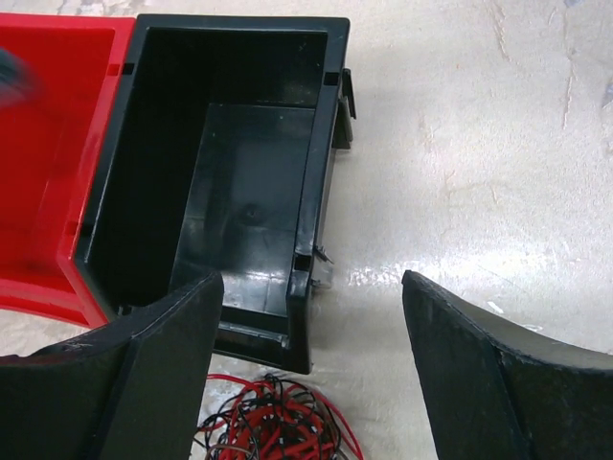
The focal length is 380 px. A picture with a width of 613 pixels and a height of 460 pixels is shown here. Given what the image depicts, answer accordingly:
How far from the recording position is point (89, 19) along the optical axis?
213 millimetres

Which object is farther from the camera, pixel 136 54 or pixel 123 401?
pixel 136 54

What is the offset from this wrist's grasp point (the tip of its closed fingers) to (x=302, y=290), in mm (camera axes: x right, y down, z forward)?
(-4, 6, 12)

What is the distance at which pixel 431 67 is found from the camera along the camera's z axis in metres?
0.26

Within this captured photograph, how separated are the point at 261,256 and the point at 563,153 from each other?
20.1 cm

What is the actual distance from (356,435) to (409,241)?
121 millimetres

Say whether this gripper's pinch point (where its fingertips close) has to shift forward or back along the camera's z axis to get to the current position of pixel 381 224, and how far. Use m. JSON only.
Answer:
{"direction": "forward", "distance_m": 0.093}

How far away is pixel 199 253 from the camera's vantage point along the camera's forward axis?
25.6 centimetres

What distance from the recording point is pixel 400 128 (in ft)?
0.83

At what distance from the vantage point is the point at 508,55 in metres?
0.25

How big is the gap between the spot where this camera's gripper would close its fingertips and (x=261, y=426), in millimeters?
96

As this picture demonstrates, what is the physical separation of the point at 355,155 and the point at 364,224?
4.8cm

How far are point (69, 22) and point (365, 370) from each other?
26.7 cm

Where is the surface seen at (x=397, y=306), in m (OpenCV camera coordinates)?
(0.051, 0.043, 0.231)

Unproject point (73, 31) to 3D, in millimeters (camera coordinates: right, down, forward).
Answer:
(-139, -118, 215)

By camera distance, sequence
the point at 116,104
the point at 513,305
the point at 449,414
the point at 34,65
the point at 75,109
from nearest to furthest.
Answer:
the point at 449,414 < the point at 116,104 < the point at 513,305 < the point at 34,65 < the point at 75,109

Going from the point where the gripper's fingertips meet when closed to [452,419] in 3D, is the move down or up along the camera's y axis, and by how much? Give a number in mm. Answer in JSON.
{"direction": "down", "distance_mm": 30}

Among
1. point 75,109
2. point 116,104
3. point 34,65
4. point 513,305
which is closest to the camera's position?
point 116,104

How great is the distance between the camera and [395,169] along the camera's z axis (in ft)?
0.81

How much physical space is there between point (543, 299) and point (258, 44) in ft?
0.71

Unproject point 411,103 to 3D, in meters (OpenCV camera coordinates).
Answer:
(0.066, -0.089, 0.254)

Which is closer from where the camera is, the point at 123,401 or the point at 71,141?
the point at 123,401

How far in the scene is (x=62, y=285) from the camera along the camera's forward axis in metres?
0.22

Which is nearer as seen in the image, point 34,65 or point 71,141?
point 34,65

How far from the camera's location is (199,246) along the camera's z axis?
0.26 m

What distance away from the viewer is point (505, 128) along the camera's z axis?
0.24 m

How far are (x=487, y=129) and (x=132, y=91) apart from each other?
0.700 ft
